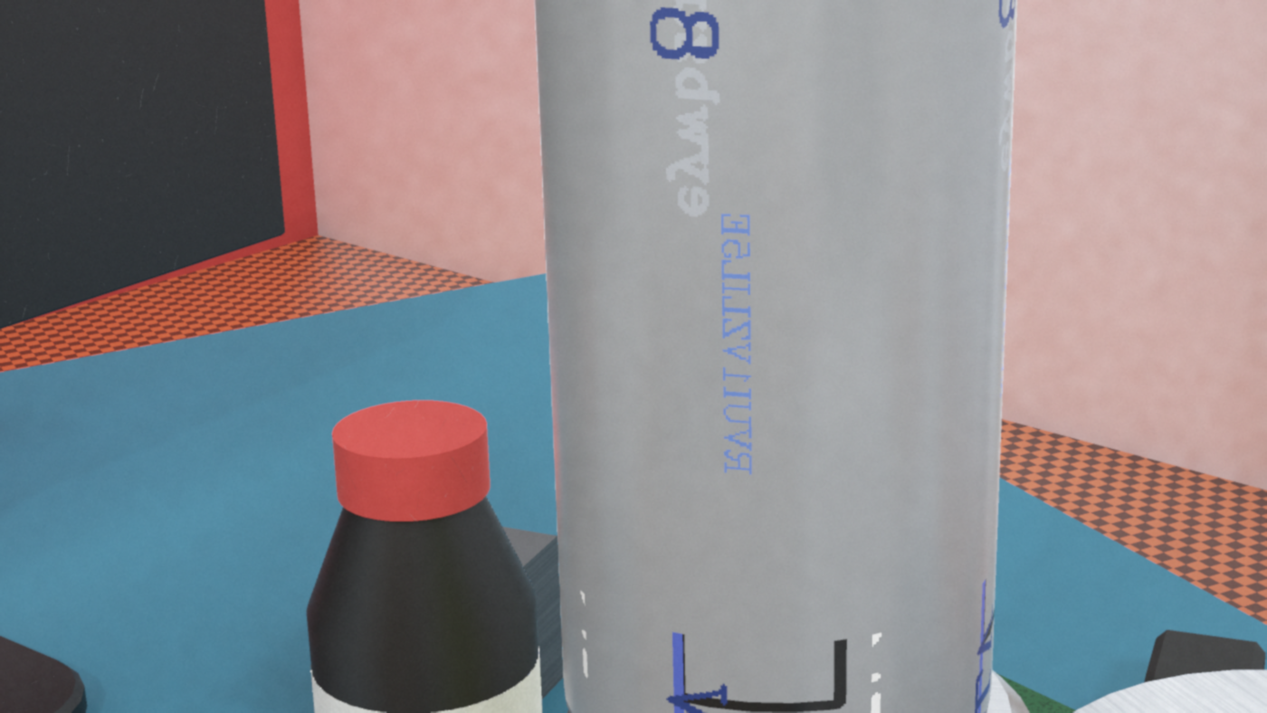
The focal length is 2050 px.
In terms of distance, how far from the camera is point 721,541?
0.277m

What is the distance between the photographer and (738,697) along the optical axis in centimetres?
28.4

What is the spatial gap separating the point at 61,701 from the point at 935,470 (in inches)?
12.75

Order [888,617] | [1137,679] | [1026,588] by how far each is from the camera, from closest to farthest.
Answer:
1. [888,617]
2. [1137,679]
3. [1026,588]

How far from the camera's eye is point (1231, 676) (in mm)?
245

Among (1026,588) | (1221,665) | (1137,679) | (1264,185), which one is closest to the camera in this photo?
(1221,665)

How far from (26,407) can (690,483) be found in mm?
538

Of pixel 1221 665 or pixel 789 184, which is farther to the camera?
pixel 1221 665

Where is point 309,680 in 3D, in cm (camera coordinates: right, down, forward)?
(-8.8, 8.8, 55.9)

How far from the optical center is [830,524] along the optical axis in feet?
0.902

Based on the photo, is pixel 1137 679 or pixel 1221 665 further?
pixel 1137 679

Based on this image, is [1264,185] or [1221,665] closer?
[1221,665]

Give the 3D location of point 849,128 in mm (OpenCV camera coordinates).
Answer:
(27, -29, 257)

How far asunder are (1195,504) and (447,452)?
2663mm

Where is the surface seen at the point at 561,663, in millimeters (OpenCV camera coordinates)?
(-19, 83, 555)

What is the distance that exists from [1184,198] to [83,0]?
98.80 inches

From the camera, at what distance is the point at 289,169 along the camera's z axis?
4.206m

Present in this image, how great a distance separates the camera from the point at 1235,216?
286.5 cm

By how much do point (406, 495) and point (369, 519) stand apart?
11 mm

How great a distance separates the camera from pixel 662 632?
28.6 cm

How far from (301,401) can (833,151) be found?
525 millimetres

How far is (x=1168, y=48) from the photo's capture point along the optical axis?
9.396 feet

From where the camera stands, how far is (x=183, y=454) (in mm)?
713
